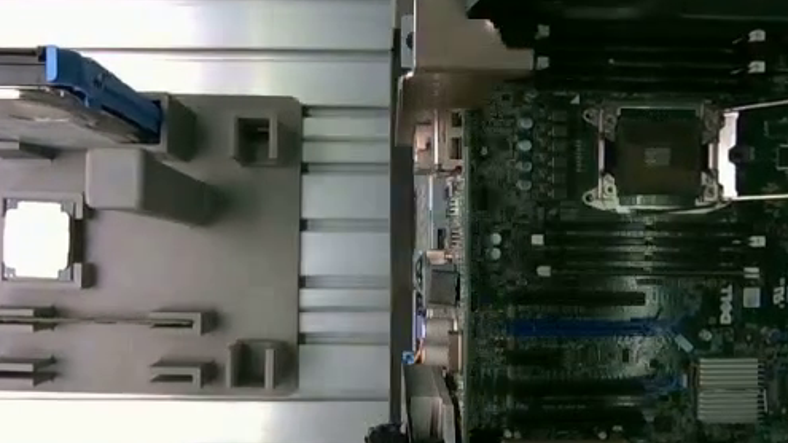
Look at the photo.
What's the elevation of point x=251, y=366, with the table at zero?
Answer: 0.027m
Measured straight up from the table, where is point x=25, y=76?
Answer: 0.155m
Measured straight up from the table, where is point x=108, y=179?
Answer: 0.145m
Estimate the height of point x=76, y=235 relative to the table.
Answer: 0.016m
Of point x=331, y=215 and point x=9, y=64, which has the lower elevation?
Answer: point x=331, y=215
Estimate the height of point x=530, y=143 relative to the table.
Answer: 0.015m
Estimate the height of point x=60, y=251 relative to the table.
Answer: 0.022m
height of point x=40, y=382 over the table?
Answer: 0.020m
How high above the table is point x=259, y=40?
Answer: 0.000m
